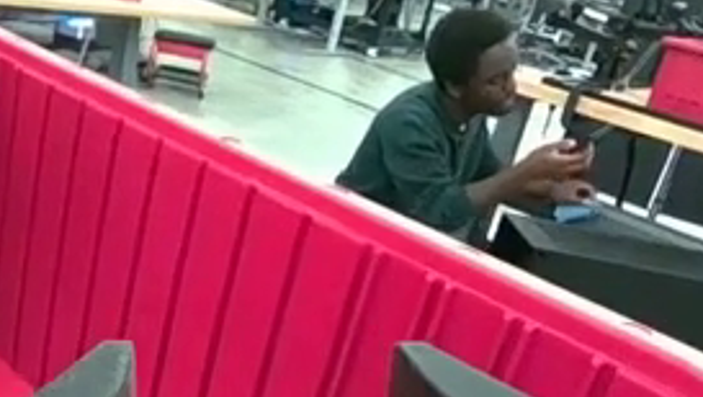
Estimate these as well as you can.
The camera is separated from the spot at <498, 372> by 29.3cm.
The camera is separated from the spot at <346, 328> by 33.1cm.
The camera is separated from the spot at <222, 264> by 36.6cm.
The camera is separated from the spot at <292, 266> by 34.2cm.
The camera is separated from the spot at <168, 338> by 39.3cm.
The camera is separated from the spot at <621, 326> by 27.8cm.
